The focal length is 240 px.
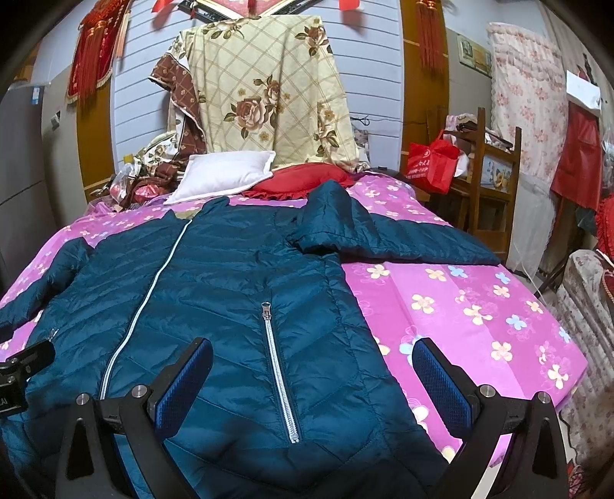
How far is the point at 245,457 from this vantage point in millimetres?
120

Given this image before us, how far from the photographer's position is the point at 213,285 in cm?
29.7

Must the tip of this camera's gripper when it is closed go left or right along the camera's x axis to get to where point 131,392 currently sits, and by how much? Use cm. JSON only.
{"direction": "left", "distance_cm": 6.5}

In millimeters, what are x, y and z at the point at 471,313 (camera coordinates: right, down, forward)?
(231, 58, 276)

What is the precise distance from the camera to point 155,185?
33.74 inches

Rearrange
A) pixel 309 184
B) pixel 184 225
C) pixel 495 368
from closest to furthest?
pixel 495 368 → pixel 184 225 → pixel 309 184

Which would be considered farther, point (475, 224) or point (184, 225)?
point (475, 224)

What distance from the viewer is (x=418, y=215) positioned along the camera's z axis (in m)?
0.62

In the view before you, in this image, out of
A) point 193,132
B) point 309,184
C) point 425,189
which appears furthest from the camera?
point 425,189

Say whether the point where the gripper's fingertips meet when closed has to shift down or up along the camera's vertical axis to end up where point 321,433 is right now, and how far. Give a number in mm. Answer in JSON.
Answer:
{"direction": "down", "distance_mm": 80}

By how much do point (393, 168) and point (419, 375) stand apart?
1.44 metres

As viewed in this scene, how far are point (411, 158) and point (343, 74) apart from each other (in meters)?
0.64

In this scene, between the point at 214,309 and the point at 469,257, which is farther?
the point at 469,257

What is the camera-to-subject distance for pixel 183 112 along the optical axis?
0.81m

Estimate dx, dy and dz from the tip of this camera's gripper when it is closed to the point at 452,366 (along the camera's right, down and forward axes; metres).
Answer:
(0.057, 0.002, -0.051)

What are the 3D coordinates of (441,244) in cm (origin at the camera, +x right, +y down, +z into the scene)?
(26.2, -5.5, 41.4)

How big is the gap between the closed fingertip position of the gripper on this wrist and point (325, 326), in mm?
111

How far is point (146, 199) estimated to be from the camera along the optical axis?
83.7 centimetres

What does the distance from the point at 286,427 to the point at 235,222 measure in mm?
424

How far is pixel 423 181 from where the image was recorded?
1041 mm

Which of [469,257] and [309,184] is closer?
[469,257]

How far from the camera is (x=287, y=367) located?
0.20 m

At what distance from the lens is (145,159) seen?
85.8 centimetres

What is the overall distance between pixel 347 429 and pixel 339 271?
0.21 m

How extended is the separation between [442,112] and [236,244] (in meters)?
1.42

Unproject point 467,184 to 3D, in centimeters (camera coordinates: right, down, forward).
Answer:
(77.7, -43.1, 91.3)

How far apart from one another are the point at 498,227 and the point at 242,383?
1.46 meters
